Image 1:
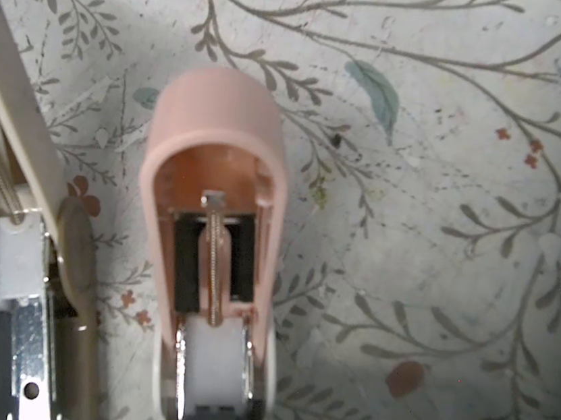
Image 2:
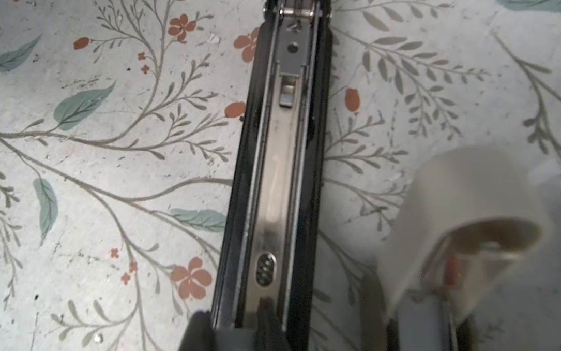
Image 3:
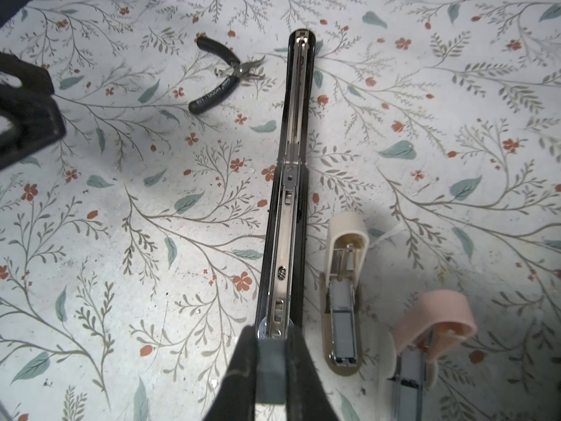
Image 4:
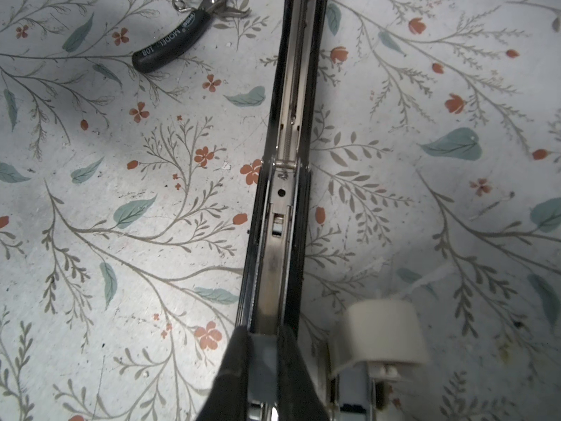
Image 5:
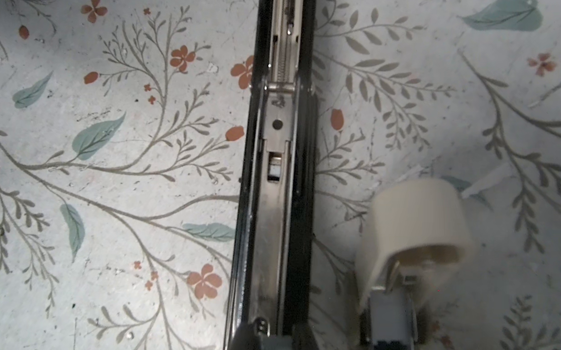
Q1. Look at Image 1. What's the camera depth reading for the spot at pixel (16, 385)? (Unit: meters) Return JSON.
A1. {"answer_m": 0.097}

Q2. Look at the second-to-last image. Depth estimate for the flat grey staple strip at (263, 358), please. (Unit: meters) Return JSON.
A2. {"answer_m": 0.084}

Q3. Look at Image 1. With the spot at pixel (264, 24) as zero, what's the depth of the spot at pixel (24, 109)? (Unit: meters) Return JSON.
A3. {"answer_m": -0.064}

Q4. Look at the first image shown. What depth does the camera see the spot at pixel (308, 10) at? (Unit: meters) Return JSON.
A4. {"answer_m": 0.150}

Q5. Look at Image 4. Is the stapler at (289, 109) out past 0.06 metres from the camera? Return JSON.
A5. {"answer": true}

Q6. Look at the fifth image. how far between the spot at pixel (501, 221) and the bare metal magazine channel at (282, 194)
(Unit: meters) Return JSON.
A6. {"answer_m": 0.095}

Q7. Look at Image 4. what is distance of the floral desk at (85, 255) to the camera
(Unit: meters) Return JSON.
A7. {"answer_m": 0.146}

